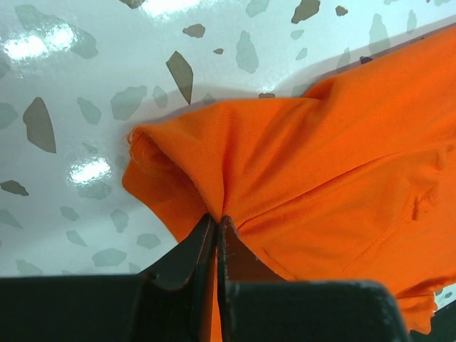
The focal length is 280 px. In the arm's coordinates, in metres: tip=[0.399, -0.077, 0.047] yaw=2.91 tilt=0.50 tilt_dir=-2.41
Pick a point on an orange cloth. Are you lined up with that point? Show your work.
Orange cloth: at (333, 179)
Spot straight below the gripper: (208, 200)
Gap right in the picture: about 0.093 m
Gap up in the picture: about -0.003 m
Picture right, in the arm's axes = (cos(yaw), sin(yaw)) = (cos(2.91), sin(2.91)) = (-0.973, 0.230)
Picture up, in the arm's axes = (-sin(yaw), cos(yaw)) = (-0.230, -0.973)
Move = gap right * picture right + gap up * picture up = 0.093 * (-0.973, 0.230) + (-0.003) * (-0.230, -0.973) = (-0.090, 0.024) m
Goal = tip + move = (0.399, -0.077) + (-0.090, 0.024) = (0.309, -0.053) m
Distance to move = sqrt((-0.090)^2 + 0.024^2) = 0.093 m
Lined up (within 0.02 m)? 0.093 >= 0.02, so no
